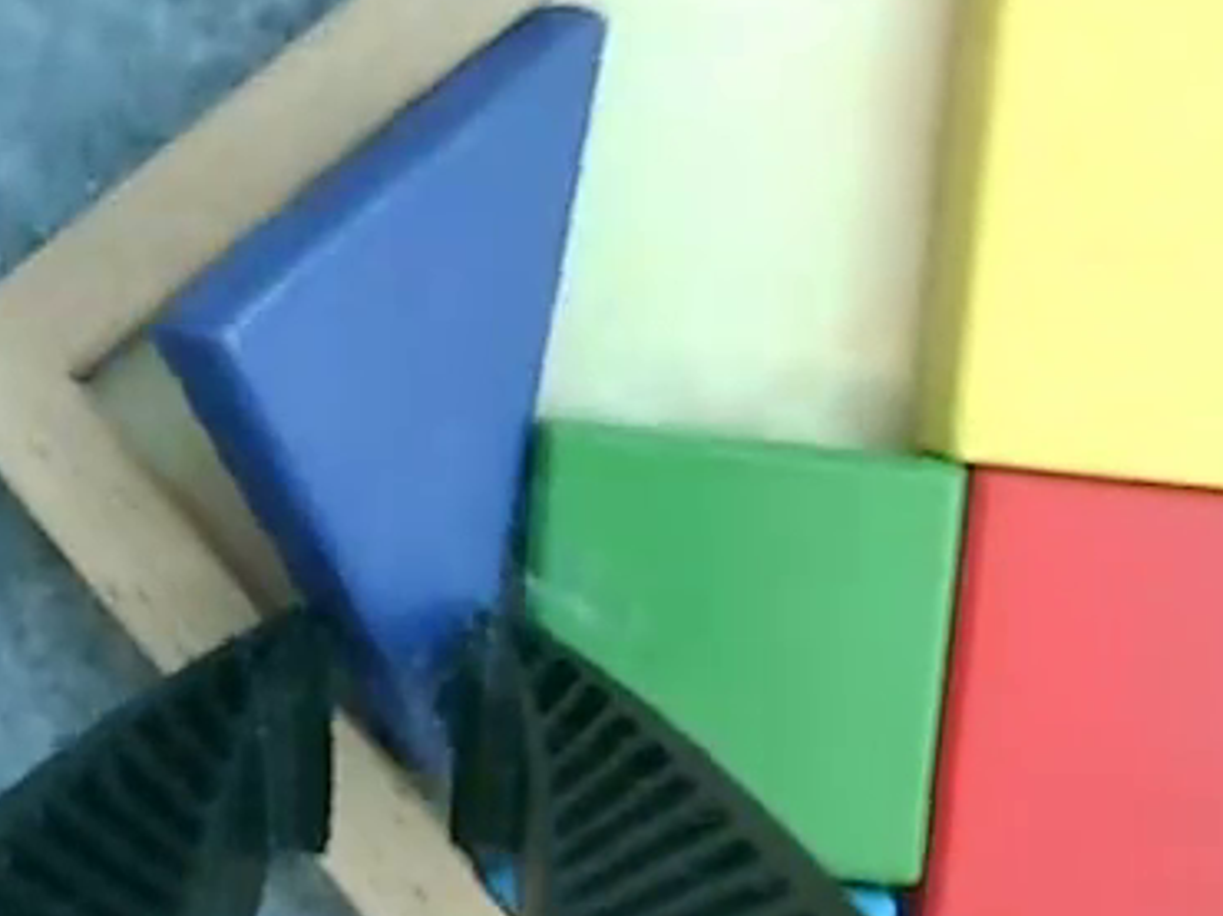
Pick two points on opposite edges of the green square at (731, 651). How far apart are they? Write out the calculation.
True size ~ 3.5 cm
Edge pixels: (541, 628), (944, 678)
Size in the image = sqrt((944 - 541)**2 + (678 - 628)**2) = 406 px
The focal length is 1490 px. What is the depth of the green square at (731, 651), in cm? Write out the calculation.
Distance from the camera = focal length * true size / size in the image = 1490 * 3.5 / 406 = 12.8 cm
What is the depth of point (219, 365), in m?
0.108
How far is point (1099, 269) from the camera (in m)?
0.127
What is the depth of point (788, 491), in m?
0.126
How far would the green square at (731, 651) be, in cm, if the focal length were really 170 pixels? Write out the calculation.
Distance from the camera = focal length * true size / size in the image = 170 * 3.5 / 406 = 1.5 cm
